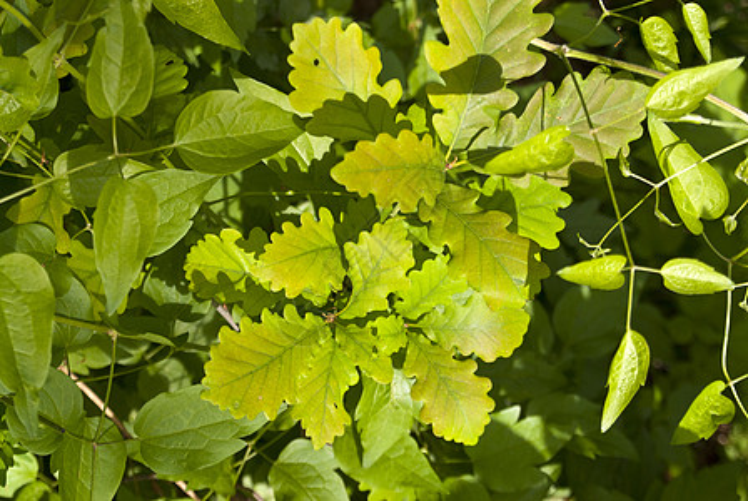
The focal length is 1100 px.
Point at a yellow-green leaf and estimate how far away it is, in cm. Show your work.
Position in the image: (334, 65)
Edge pixels: (291, 50), (401, 89)
Size in pixels = √((401 - 291)² + (89 - 50)²) = 117 px
Actual size ≈ 5.7 cm
Distance = focal length · actual size / size in pixels = 1100 · 5.7 / 117 = 53.6 cm
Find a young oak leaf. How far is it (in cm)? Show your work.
Position in the image: (262, 363)
Edge pixels: (211, 401), (318, 318)
Size in pixels = √((318 - 211)² + (401 - 318)²) = 135 px
Actual size ≈ 6.5 cm
Distance = focal length · actual size / size in pixels = 1100 · 6.5 / 135 = 53.0 cm
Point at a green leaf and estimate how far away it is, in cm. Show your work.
Position in the image: (566, 111)
Edge pixels: (481, 136), (643, 104)
Size in pixels = √((643 - 481)² + (136 - 104)²) = 165 px
Actual size ≈ 8.2 cm
Distance = focal length · actual size / size in pixels = 1100 · 8.2 / 165 = 54.7 cm
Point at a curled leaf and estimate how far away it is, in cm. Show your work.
Position in the image: (625, 376)
Edge pixels: (605, 431), (640, 334)
Size in pixels = √((640 - 605)² + (431 - 334)²) = 103 px
Actual size ≈ 4.9 cm
Distance = focal length · actual size / size in pixels = 1100 · 4.9 / 103 = 52.3 cm
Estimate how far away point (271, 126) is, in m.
0.543
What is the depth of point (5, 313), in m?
0.484
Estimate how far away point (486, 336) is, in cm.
55.9
